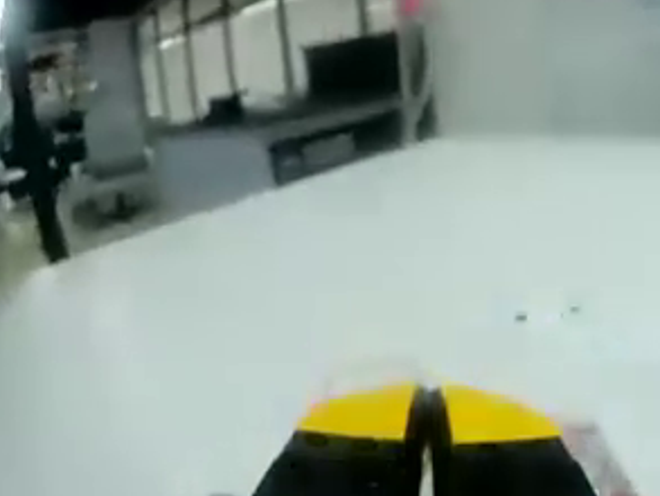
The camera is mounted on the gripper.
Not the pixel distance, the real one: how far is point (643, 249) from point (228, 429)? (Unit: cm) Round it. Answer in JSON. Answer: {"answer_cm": 33}
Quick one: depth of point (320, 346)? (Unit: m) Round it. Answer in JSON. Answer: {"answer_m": 0.29}
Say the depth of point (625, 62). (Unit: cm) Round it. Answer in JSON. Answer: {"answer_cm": 187}
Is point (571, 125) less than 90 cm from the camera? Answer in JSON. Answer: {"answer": false}
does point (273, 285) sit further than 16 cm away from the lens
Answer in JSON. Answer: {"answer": true}
